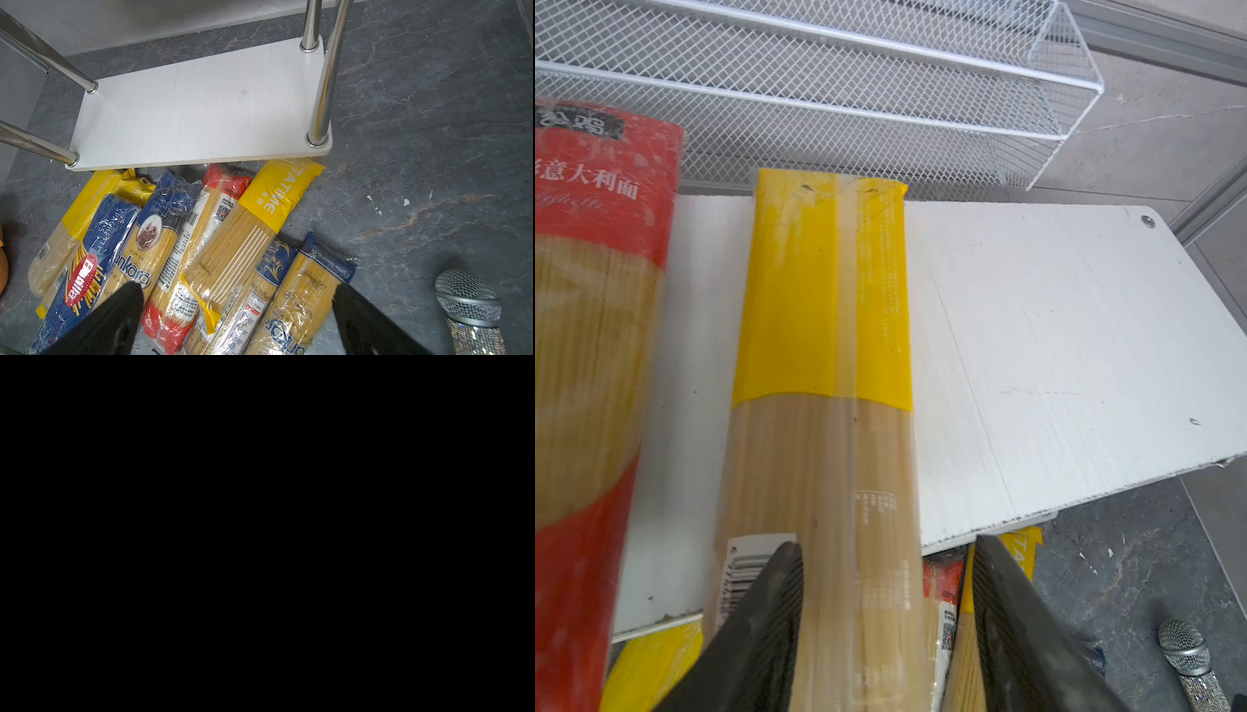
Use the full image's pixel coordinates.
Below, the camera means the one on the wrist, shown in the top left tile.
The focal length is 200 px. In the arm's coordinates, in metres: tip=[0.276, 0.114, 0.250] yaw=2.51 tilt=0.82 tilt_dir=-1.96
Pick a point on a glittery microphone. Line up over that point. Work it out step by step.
Glittery microphone: at (466, 298)
Where the gripper would land: (272, 262)
Error right in the picture ≈ 0.209 m
Error up in the picture ≈ -0.032 m
Picture right, in the arm's axes = (cos(yaw), sin(yaw)) = (cos(2.51), sin(2.51)) = (-0.807, 0.590)
Picture up, in the arm's axes = (-sin(yaw), cos(yaw)) = (-0.590, -0.807)
Move = error right · picture right + error up · picture up = 0.209 · (-0.807, 0.590) + (-0.032) · (-0.590, -0.807) = (-0.150, 0.149) m
New position = tip + move = (0.276, 0.114) + (-0.150, 0.149) = (0.126, 0.263) m
Length of the move = √((-0.150)² + 0.149²) = 0.211 m
Lined up before the move (within 0.02 m)? 0.211 ≥ 0.02, so no
